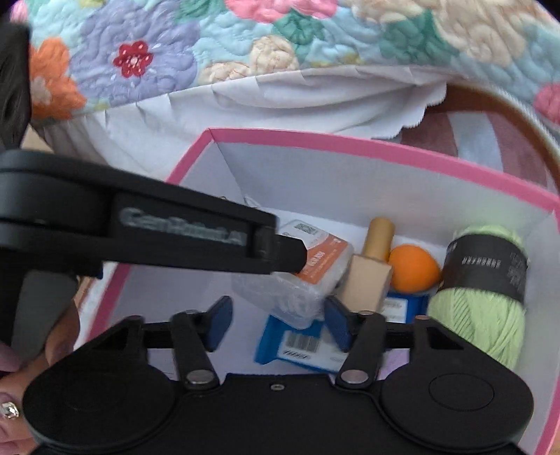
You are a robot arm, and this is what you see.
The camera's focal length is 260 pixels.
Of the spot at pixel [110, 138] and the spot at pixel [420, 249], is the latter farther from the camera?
no
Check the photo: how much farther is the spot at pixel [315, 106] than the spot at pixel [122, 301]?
9 cm
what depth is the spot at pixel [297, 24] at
17 cm
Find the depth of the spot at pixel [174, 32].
19 cm
